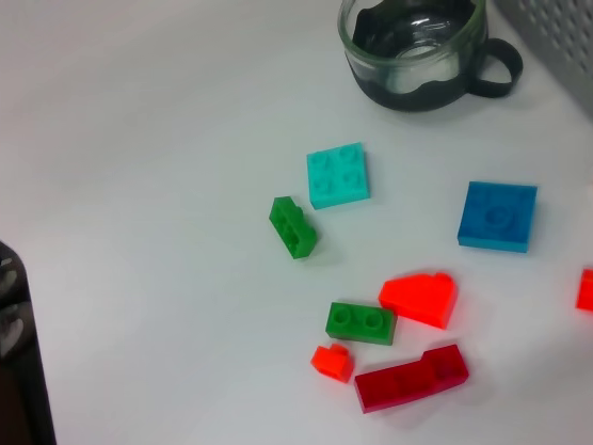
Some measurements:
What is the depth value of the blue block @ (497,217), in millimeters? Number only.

310

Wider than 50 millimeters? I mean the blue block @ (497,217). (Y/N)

N

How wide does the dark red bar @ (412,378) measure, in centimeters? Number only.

1.7

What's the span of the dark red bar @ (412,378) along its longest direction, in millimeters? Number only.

50

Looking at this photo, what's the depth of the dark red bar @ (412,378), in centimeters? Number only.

28.8

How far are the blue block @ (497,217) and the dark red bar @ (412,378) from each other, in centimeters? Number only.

8.8

